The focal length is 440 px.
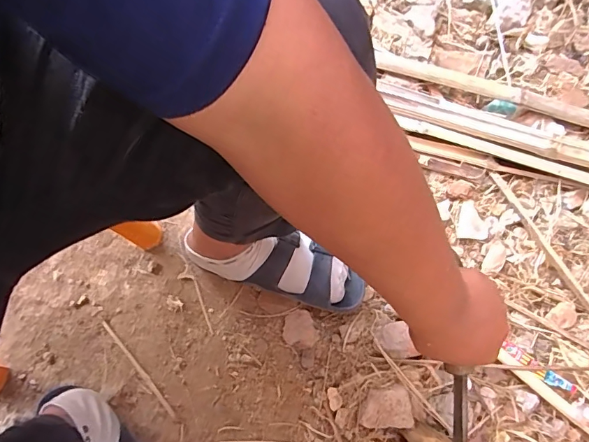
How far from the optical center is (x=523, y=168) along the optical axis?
69.7cm

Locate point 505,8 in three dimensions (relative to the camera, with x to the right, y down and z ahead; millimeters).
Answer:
(388, -384, 804)

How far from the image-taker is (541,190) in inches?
27.42

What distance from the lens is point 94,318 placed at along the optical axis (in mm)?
683

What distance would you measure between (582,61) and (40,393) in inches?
41.16

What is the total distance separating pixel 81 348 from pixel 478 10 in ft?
2.868

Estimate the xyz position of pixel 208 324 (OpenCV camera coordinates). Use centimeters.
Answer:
(-12.8, 16.0, 67.8)

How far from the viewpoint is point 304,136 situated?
22.6cm

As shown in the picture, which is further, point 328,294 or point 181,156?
point 328,294

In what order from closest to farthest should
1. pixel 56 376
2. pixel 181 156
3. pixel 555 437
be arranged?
pixel 181 156
pixel 555 437
pixel 56 376

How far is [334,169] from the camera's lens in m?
0.231

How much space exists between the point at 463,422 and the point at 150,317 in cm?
47.6

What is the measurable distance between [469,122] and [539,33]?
10.06 inches

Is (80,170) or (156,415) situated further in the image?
(156,415)

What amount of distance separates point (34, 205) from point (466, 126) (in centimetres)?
61.0

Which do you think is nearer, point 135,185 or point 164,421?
point 135,185

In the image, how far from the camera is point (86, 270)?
0.712m

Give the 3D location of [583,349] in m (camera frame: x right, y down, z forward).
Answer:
(0.432, 0.191, 0.593)

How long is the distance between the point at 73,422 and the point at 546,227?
72.1cm

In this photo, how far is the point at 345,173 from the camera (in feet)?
0.755

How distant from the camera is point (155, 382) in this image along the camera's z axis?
25.33 inches

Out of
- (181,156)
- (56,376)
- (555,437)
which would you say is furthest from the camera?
(56,376)

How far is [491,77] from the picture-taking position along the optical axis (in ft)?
2.594
